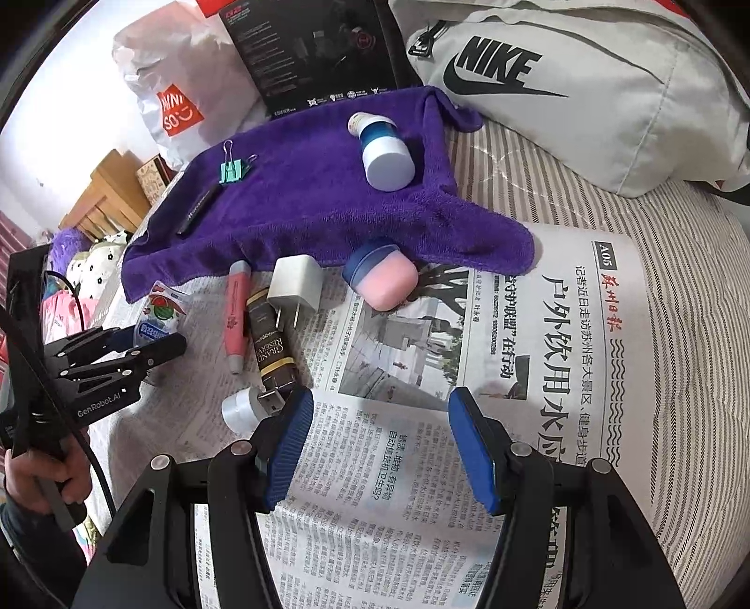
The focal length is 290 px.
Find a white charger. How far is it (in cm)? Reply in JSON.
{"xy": [298, 276], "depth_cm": 16.0}
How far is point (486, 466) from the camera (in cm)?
6.9
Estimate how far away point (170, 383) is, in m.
0.18
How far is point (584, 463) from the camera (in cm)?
9.9
